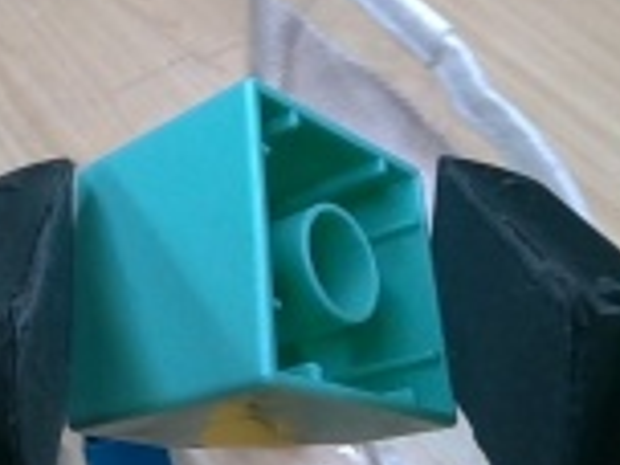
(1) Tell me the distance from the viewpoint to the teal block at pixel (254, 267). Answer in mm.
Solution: roughly 91 millimeters
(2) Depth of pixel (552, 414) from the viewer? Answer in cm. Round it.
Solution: roughly 8 centimeters
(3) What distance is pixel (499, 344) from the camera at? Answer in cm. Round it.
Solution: roughly 9 centimeters
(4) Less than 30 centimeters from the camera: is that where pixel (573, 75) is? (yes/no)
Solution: no
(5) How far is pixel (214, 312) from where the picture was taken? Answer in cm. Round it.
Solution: roughly 9 centimeters
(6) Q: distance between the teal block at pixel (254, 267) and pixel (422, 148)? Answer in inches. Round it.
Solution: roughly 7 inches
